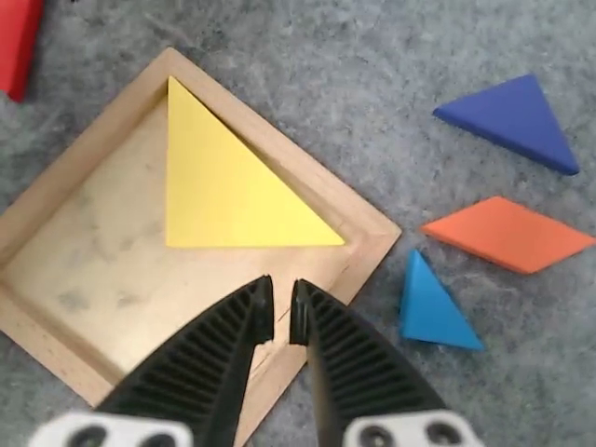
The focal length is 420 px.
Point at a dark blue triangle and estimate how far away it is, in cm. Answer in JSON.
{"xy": [512, 122], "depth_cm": 18.1}
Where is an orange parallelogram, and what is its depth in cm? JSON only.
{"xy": [512, 234], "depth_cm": 17.2}
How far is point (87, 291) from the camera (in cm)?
16.0
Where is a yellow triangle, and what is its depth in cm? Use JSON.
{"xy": [228, 186], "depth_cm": 16.3}
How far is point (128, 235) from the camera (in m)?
0.165
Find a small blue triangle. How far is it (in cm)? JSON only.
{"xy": [433, 302], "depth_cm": 16.5}
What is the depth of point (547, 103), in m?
0.184
